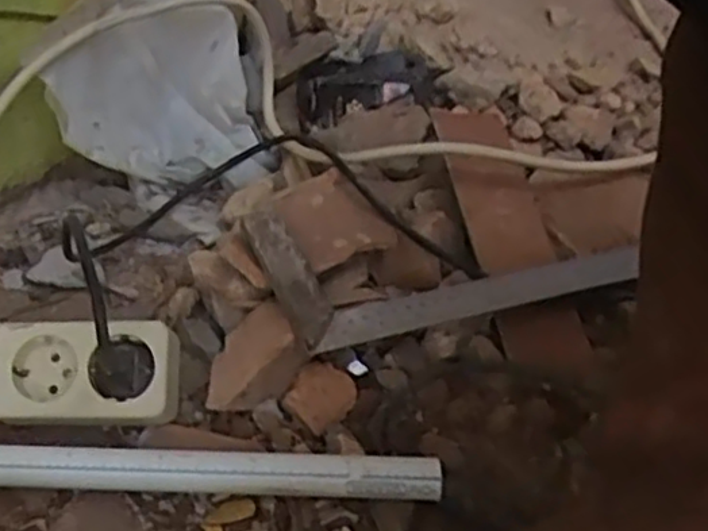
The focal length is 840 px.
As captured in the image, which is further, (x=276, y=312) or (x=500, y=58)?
(x=500, y=58)

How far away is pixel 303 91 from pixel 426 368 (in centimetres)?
29.0

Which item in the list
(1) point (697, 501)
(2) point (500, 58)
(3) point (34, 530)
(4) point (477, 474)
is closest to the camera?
(1) point (697, 501)

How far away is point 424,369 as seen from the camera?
53.4cm

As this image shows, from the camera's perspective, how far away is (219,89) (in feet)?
2.22

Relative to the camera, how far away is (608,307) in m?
0.60

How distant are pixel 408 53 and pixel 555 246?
221mm

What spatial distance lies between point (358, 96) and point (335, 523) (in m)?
0.38

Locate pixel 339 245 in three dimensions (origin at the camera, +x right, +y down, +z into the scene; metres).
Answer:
(-0.011, -0.014, 0.576)

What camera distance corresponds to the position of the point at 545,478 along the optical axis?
1.608ft

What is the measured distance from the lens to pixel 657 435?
0.902ft

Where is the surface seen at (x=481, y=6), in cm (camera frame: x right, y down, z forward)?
(12.8, -26.8, 89.6)

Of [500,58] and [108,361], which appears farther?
[500,58]

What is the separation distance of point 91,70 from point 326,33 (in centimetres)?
23.3

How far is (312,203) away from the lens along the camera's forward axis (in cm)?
61.2

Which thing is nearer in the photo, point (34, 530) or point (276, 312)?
point (34, 530)

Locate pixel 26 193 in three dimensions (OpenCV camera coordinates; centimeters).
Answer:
(-26.2, -5.7, 64.4)

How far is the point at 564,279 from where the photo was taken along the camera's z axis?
0.58 metres

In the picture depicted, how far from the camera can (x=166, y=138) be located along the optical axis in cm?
69.2

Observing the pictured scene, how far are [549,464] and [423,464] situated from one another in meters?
0.08

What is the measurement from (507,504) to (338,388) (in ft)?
0.38

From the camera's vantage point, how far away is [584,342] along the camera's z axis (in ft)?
1.93

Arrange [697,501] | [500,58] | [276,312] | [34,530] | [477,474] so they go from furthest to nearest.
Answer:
1. [500,58]
2. [276,312]
3. [477,474]
4. [34,530]
5. [697,501]
